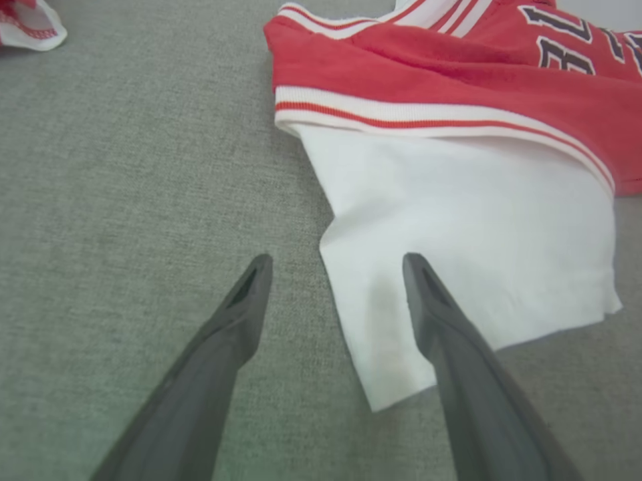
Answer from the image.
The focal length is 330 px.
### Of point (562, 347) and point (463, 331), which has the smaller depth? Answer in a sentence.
Point (463, 331) is closer.

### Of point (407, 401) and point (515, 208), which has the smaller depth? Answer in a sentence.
Point (407, 401) is closer.

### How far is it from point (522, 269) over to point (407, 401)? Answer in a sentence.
It's about 6.7cm.

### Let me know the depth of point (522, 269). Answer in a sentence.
I'd say 12.1cm.

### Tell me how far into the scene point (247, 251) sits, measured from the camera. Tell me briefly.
Close to 12.0cm.

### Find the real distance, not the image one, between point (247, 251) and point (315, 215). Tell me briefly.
Around 3.1cm.

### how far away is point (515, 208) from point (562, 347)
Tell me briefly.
Roughly 5.9cm in a straight line.

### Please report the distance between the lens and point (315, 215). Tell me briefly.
Roughly 13.1cm.

